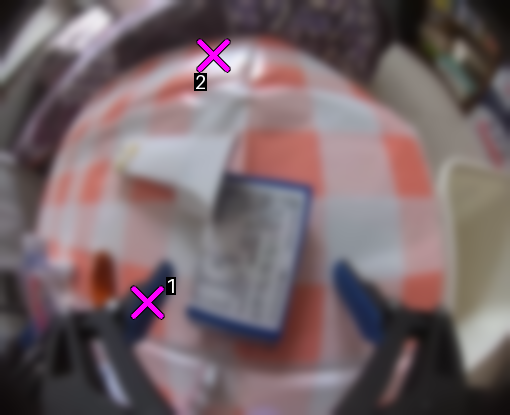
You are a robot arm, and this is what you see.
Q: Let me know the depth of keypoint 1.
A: around 0.074 m
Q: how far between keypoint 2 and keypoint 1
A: around 0.286 m
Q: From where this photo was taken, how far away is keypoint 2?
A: around 0.206 m
